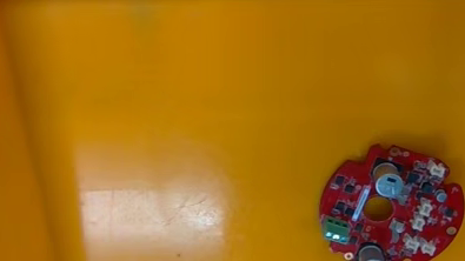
1. Poking the green terminal block located at (331, 228) so it moves toward the image's vertical centre line: left or right side?
Right.
2. Should the robot plan a narrower path for the green terminal block located at (331, 228) than for the red circuit board located at (426, 215)?
Yes.
